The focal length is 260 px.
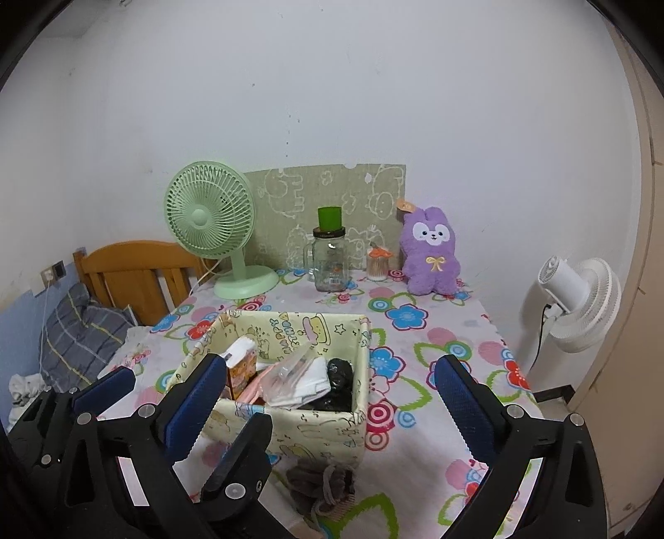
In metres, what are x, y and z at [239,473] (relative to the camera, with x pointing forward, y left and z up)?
(0.066, 0.031, -0.065)

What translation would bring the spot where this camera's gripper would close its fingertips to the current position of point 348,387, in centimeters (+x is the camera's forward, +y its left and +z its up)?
(14.5, -2.0, -8.2)

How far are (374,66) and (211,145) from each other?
1.602ft

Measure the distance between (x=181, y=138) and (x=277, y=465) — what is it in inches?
32.76

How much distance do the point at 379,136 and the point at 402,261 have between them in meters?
0.34

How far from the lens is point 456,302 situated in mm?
503

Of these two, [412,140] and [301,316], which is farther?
[412,140]

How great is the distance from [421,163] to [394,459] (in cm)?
61.4

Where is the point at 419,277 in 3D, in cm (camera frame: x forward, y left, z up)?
(53.1, -19.3, 1.5)

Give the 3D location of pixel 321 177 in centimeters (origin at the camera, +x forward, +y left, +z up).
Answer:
(60.9, 2.3, 27.0)

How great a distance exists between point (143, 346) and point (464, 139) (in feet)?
2.87

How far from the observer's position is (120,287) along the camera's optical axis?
83.1 centimetres

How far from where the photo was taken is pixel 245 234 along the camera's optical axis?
1.628 ft

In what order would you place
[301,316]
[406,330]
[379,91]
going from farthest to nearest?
[379,91] → [406,330] → [301,316]

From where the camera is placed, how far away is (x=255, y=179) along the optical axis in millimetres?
629

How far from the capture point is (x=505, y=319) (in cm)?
70.0

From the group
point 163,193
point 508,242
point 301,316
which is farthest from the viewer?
point 163,193

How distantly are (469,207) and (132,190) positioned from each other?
108.7 centimetres

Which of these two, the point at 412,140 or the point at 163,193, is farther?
the point at 163,193

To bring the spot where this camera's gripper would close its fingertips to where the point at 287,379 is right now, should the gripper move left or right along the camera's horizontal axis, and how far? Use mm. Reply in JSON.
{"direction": "left", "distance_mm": 46}

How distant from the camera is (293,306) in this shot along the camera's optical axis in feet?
1.76

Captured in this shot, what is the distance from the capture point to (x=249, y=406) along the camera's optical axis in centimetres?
18.7

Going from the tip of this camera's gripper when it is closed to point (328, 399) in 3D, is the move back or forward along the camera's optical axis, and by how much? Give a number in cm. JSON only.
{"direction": "forward", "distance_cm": 12.9}

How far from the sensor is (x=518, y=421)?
0.06 metres

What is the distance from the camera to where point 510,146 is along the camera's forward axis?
485 millimetres

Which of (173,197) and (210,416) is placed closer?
(210,416)

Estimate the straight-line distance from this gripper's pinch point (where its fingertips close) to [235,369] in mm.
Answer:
159
